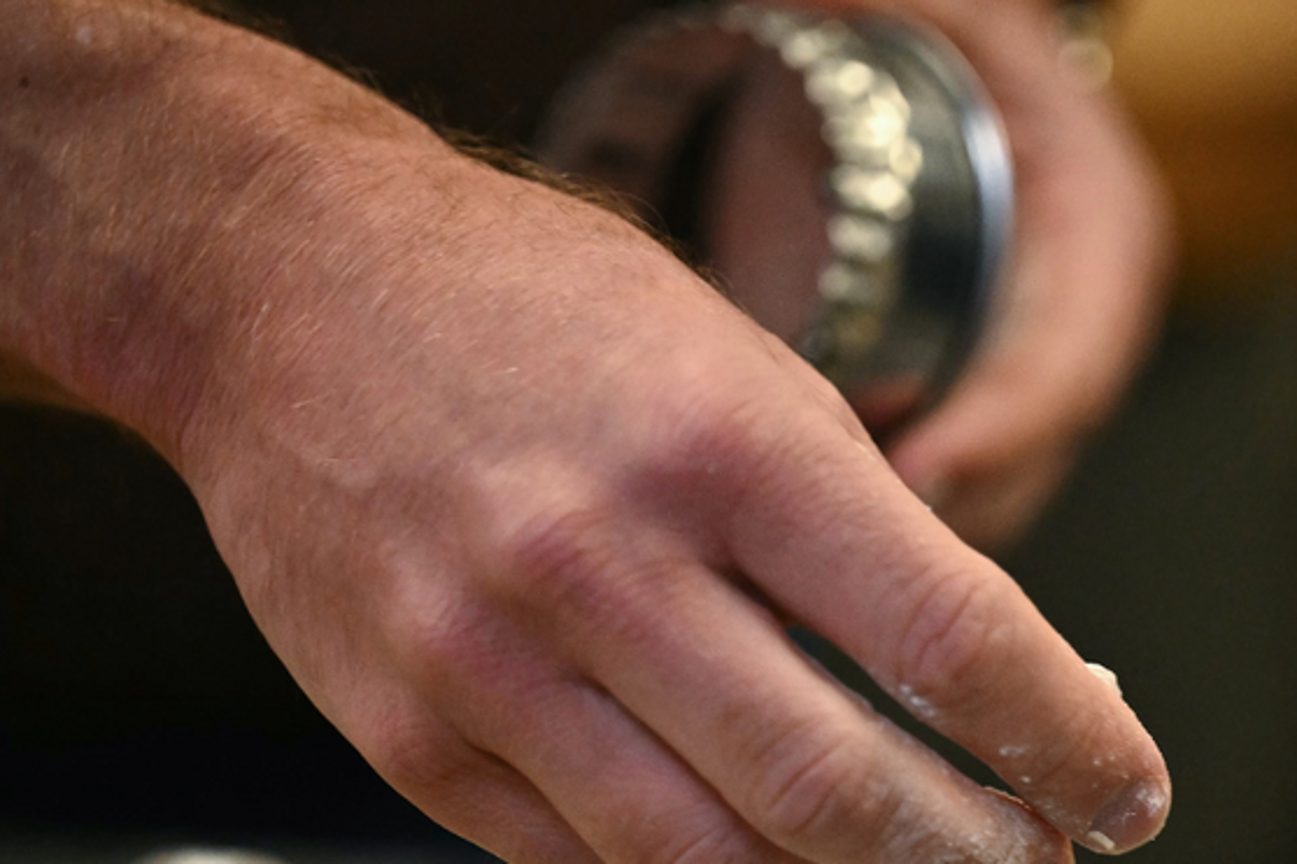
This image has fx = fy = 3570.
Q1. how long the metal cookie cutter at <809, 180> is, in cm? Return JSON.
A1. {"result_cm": 8.2}

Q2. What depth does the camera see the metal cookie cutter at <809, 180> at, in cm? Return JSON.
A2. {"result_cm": 64.1}

